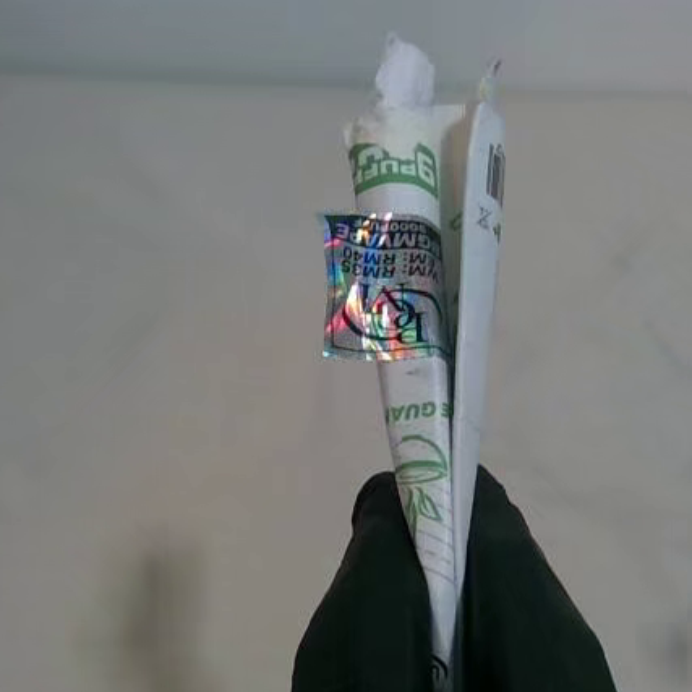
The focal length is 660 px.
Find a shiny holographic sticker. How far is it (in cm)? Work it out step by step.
Position in the image: (384, 268)
Endpoints: (328, 288), (443, 285)
Span in the image = √((443 - 328)² + (288 - 285)²) = 115 px
Real span ≈ 1.6 cm
Depth = focal length · real span / span in the image = 660 · 1.6 / 115 = 9.2 cm
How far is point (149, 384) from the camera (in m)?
0.41
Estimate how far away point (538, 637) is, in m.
0.06
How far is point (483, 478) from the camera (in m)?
0.09
